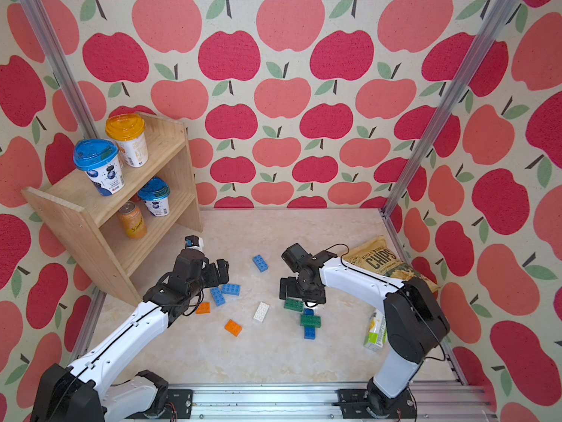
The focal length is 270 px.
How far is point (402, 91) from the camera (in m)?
0.88
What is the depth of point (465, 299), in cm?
82.8
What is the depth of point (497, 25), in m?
0.72
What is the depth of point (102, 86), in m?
0.86
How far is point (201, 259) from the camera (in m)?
0.63
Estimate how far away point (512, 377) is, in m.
0.69
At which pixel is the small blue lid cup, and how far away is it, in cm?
(155, 193), 85.1 cm
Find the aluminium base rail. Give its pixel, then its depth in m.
(289, 413), 0.748 m
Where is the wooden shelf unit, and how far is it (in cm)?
(120, 238), 85.8 cm
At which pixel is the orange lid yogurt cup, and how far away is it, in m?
(127, 128), 0.663 m
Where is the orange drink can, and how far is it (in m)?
(133, 221), 0.799 m
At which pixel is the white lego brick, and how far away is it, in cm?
(260, 315), 90.4 cm
